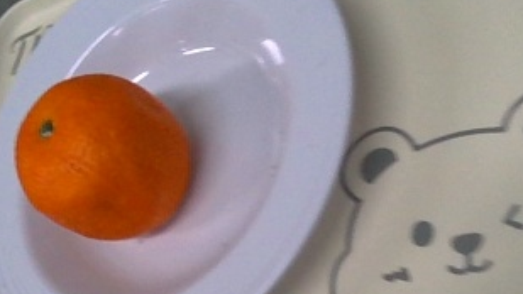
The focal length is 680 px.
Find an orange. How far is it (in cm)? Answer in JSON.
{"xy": [104, 156], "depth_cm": 28.7}
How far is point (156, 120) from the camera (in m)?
0.306
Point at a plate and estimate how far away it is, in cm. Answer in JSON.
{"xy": [285, 85], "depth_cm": 30.3}
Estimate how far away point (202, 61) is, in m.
0.359
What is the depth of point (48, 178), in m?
0.290
